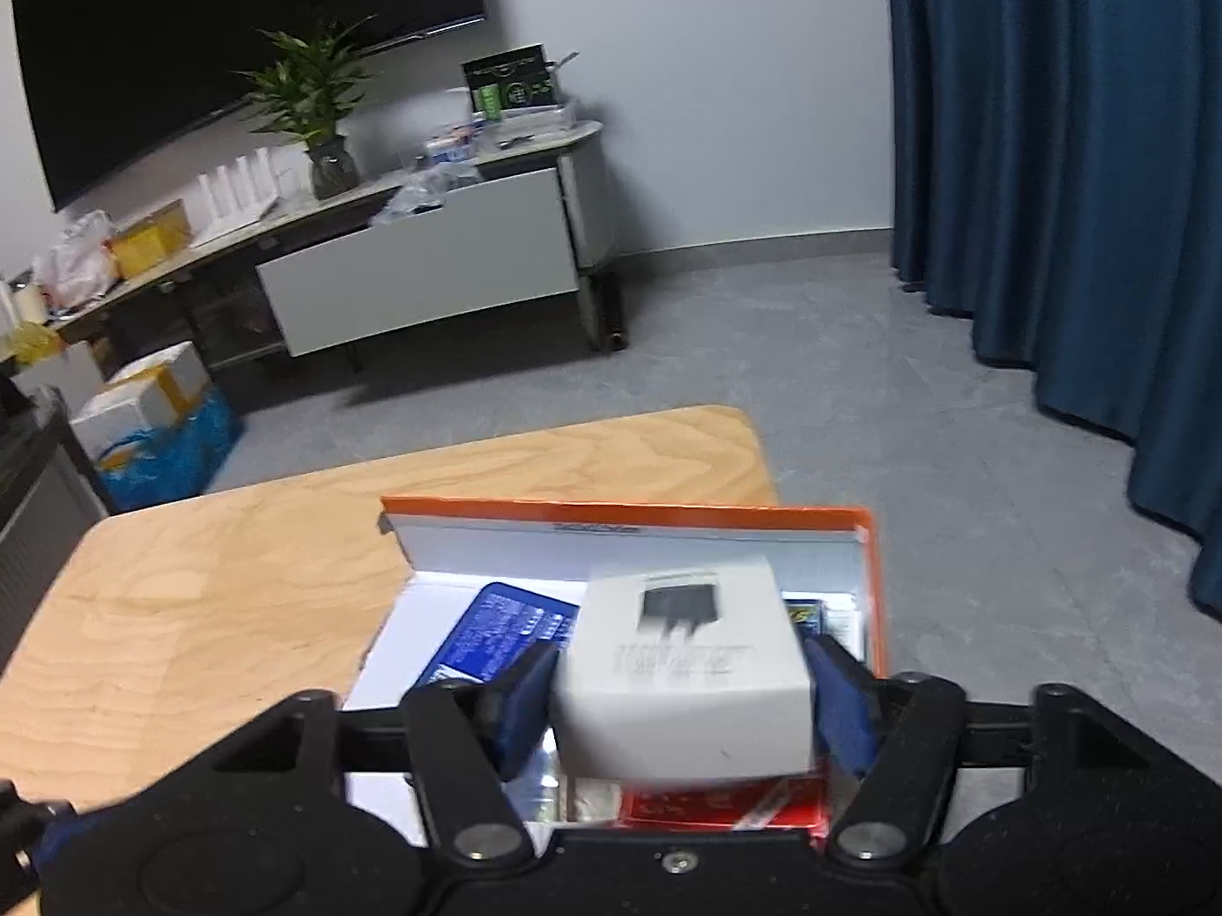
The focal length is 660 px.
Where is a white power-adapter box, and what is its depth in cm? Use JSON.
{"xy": [685, 674], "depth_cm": 11.4}
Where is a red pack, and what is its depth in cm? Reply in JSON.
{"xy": [721, 806], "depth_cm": 14.9}
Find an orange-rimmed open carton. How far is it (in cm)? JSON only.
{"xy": [870, 581], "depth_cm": 22.7}
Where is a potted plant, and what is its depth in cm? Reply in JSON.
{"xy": [315, 106], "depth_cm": 98.9}
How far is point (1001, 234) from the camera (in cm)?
97.0
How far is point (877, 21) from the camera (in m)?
1.159
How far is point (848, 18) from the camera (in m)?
1.156
